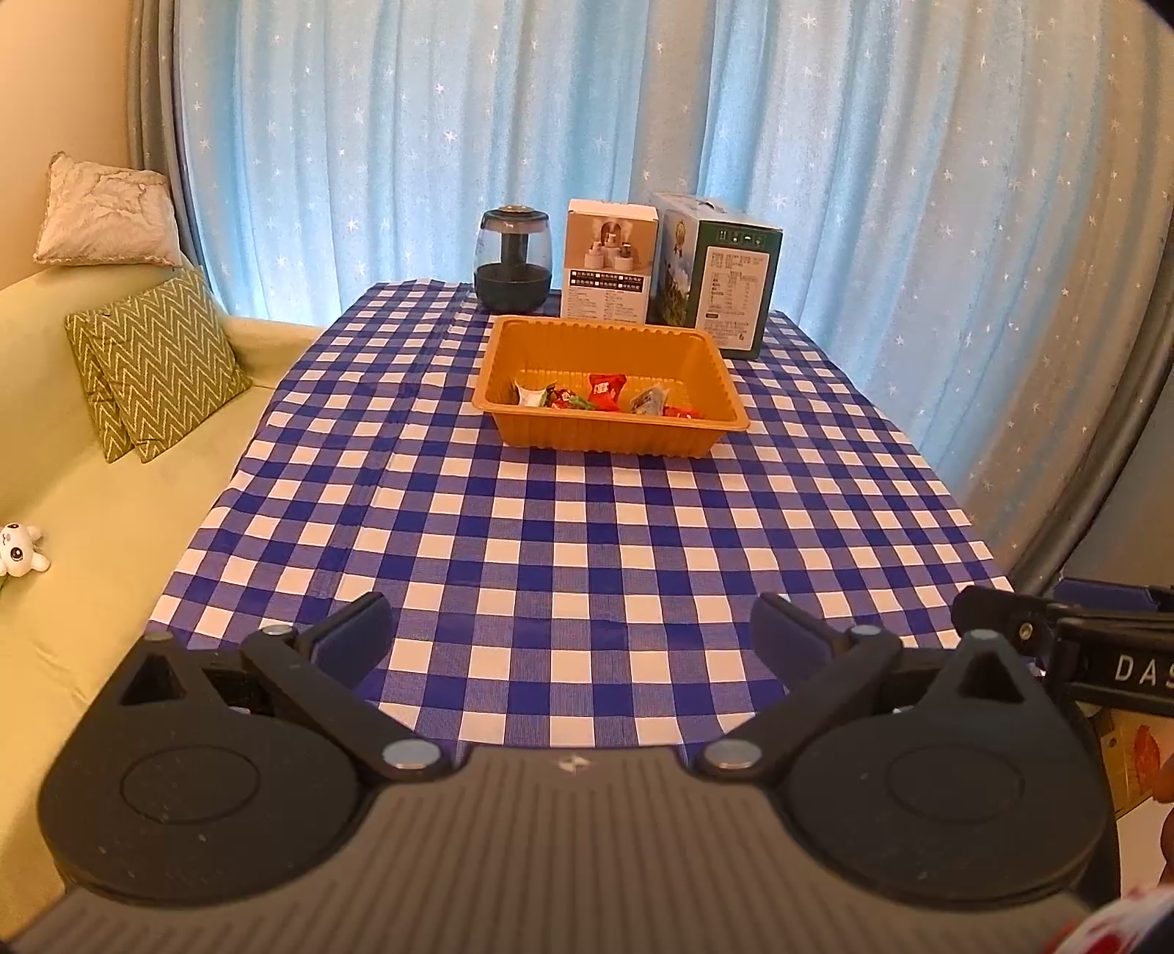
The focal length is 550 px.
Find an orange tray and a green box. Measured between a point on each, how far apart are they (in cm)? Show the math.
Orange tray: at (536, 352), depth: about 68.5 cm
Green box: at (715, 269), depth: about 70.4 cm
Difference in the image plane: about 27.4 cm
Depth difference = 70.4 - 68.5 = 1.9 cm
Total distance = sqrt(difference in the image plane^2 + depth difference^2) = sqrt(27.4^2 + 1.9^2) = 27.5 cm
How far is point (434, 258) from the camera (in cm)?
116.5
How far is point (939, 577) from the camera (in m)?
0.445
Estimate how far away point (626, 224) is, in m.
0.745
